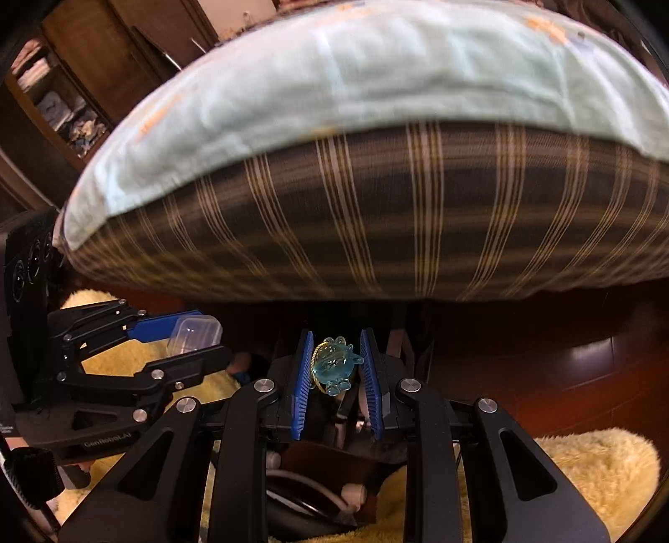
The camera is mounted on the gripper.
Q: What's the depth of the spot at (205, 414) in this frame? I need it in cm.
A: 6.6 cm
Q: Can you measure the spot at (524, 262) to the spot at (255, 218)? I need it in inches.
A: 6.5 in
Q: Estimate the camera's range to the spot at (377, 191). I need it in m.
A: 0.111 m
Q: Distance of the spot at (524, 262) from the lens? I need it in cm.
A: 13.1 cm
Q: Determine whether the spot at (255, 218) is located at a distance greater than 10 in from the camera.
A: no
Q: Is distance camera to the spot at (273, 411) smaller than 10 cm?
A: yes
